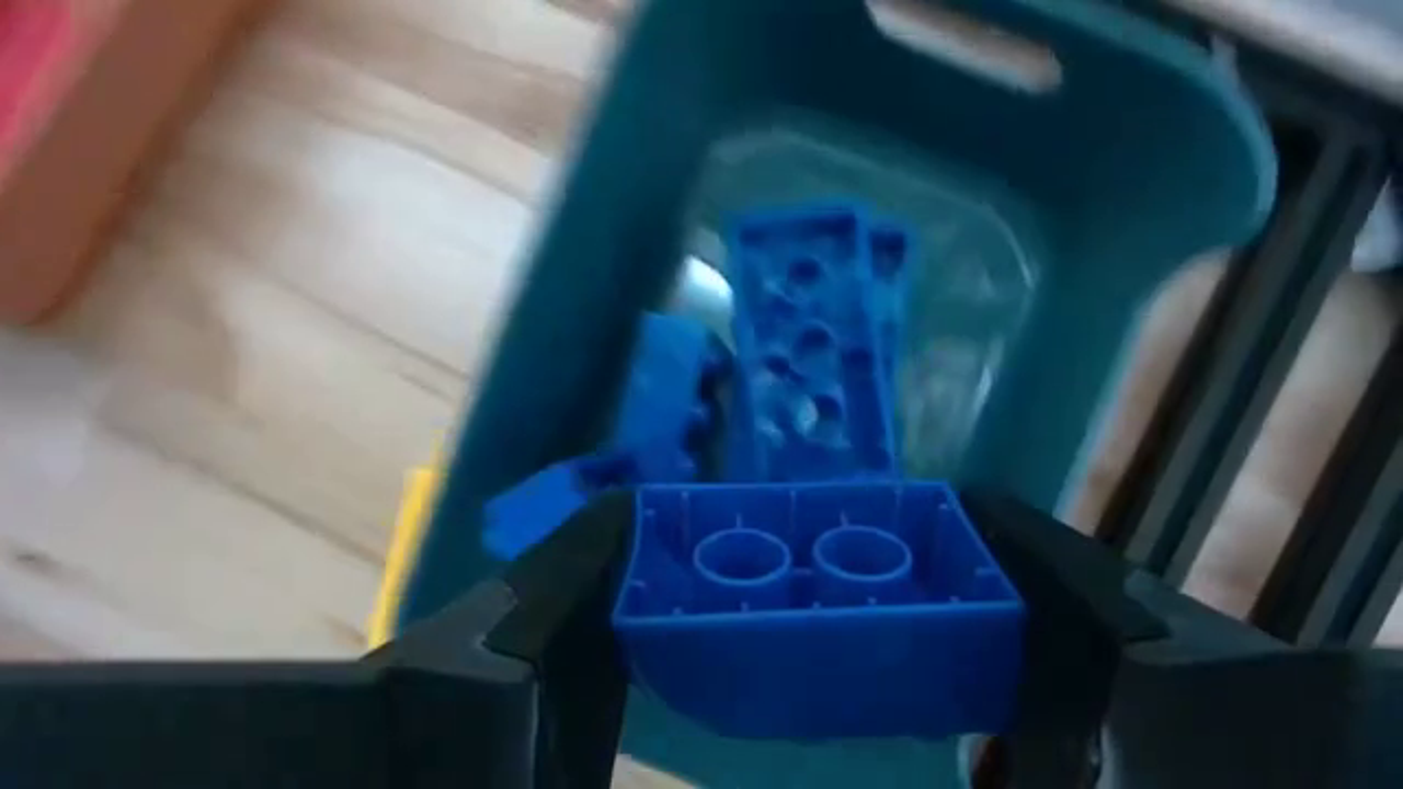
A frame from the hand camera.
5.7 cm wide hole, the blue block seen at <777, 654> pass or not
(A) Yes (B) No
A
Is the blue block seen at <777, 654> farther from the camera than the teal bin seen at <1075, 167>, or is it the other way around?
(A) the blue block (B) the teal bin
B
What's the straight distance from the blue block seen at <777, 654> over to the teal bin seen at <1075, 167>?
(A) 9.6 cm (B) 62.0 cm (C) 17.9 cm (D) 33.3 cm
C
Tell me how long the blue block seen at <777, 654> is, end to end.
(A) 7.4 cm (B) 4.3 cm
B
